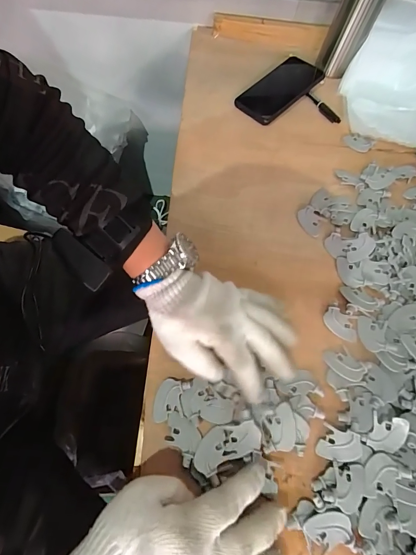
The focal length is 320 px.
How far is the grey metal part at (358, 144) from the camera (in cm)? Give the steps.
Endpoints: (343, 138), (372, 147)
Real size: about 5.1 cm
Apparent size = sqrt((372 - 343)^2 + (147 - 138)^2) = 30 px
Depth = focal length * real size / apparent size = 320 * 5.1 / 30 = 54.4 cm
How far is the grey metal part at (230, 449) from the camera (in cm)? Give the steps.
Endpoints: (192, 463), (260, 431)
Real size: about 7.4 cm
Apparent size = sqrt((260 - 192)^2 + (463 - 431)^2) = 75 px
Depth = focal length * real size / apparent size = 320 * 7.4 / 75 = 31.6 cm
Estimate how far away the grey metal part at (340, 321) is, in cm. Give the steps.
Endpoints: (323, 314), (357, 338)
Real size: about 5.0 cm
Apparent size = sqrt((357 - 323)^2 + (338 - 314)^2) = 42 px
Depth = focal length * real size / apparent size = 320 * 5.0 / 42 = 38.1 cm
